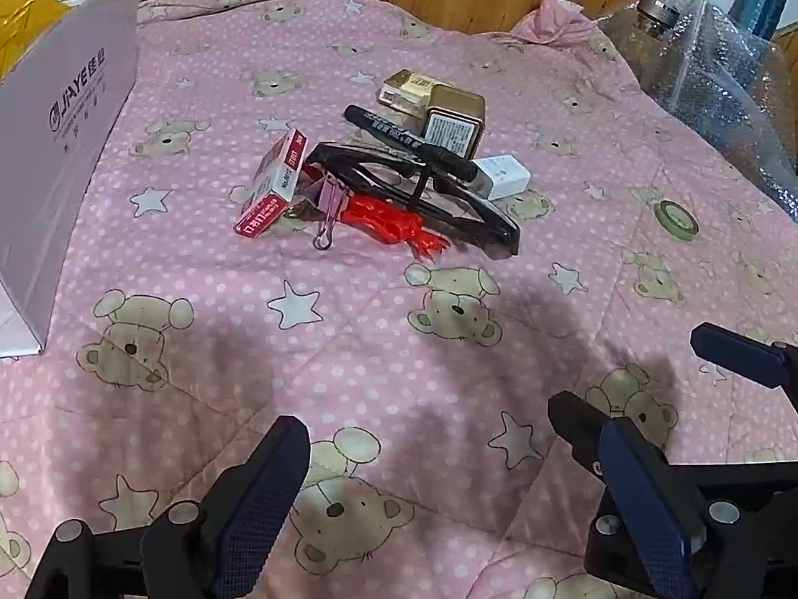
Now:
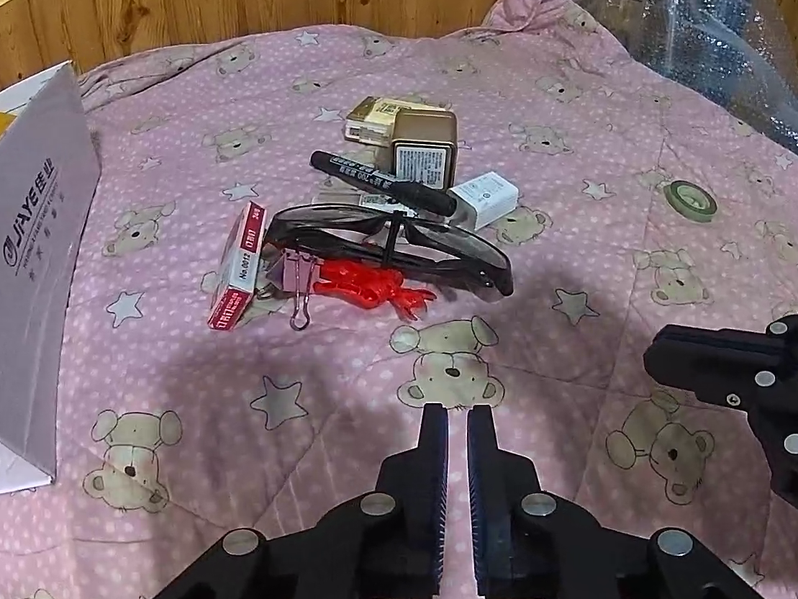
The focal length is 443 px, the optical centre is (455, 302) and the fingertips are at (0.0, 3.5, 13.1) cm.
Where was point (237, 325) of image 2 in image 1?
[262, 233]
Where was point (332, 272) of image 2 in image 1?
[359, 205]
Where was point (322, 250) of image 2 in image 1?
[355, 183]
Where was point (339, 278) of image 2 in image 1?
[366, 212]
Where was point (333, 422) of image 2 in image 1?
[345, 332]
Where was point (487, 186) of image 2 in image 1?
[504, 165]
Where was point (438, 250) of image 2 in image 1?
[458, 205]
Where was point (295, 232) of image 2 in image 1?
[337, 160]
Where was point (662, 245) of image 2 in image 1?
[647, 249]
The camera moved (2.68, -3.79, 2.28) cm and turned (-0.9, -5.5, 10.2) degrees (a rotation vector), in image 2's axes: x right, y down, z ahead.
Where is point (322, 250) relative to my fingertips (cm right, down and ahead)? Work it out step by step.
Match in image 1: (355, 183)
Lens distortion: small
With the camera's turn undone = (355, 183) rotated by (0.9, 5.5, -10.2) degrees = (379, 193)
Disparity in x = 379 - 322 = 57 px
Pixels from centre = 379 - 455 = -76 px
Depth = (focal length * move right - pixels from centre * move ahead) / disparity = (443 * 2.68 - (-76) * 2.28) / 57 = (1187.24 - (-173.28)) / 57 = 1360.52 / 57 = 23.9 cm
Right of the camera ≈ -7.5 cm
Down from the camera ≈ -3.0 cm
Offset = (right, down, depth) - fingertips = (-7.5, -3.0, 23.9) - (0.0, 3.5, 13.1) = (-7.5, -6.5, 10.8) cm
Between the fingers? no
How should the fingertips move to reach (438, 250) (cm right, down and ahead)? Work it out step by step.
Match in image 1: (458, 205)
Lens distortion: small
With the camera's turn undone = (458, 205) rotated by (0.9, 5.5, -10.2) degrees = (483, 195)
Disparity in y = 195 - 250 = -55 px
Pixels from centre = 195 - 302 = -107 px
Depth = (focal length * move down - pixels from centre * move ahead) / disparity = (443 * (-3.79) - (-107) * 2.28) / (-55) = (-1678.97 - (-243.96)) / (-55) = -1435.01 / (-55) = 26.1 cm
Right of the camera = (x - centre x) * depth / focal length = (438 - 455) * 26.1 / 443 = -1.0 cm
Down from the camera = (y - centre y) * depth / focal length = (250 - 302) * 26.1 / 443 = -3.1 cm
Offset = (right, down, depth) - fingertips = (-1.0, -3.1, 26.1) - (0.0, 3.5, 13.1) = (-1.0, -6.6, 13.0) cm
Between the fingers? no
